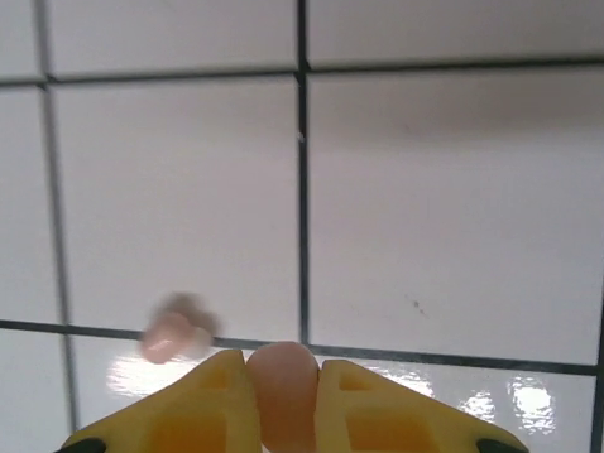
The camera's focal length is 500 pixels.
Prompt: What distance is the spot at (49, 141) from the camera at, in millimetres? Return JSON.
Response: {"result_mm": 188}

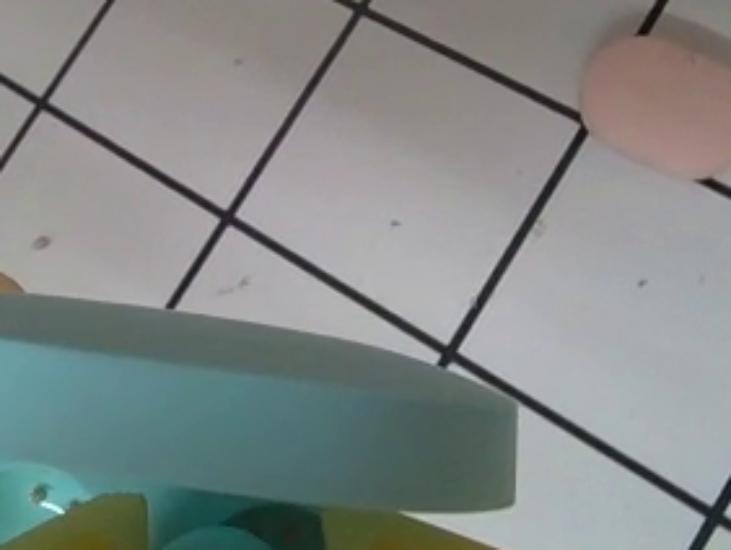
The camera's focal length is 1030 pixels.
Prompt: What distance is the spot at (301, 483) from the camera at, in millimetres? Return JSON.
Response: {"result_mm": 68}

